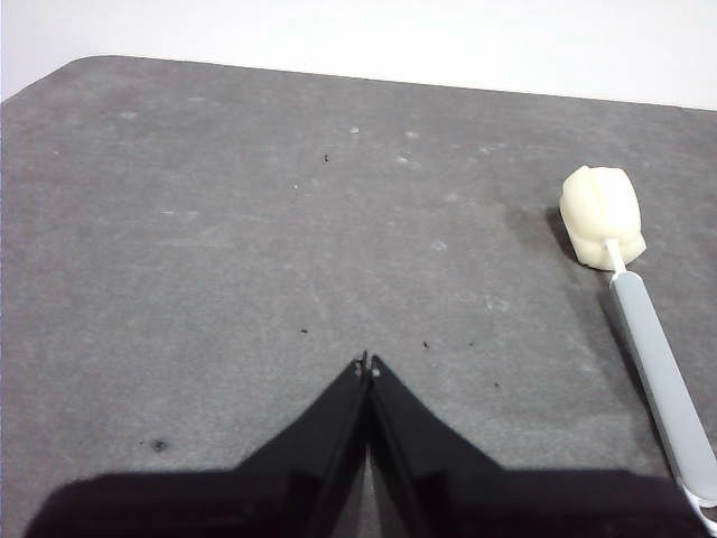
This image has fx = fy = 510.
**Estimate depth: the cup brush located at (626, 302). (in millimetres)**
about 316 millimetres

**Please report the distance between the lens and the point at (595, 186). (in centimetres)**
about 37.9 centimetres

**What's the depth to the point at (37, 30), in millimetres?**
about 665 millimetres

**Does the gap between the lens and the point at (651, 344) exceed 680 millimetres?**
no

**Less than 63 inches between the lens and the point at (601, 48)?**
yes

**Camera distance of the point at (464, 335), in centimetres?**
about 30.7 centimetres

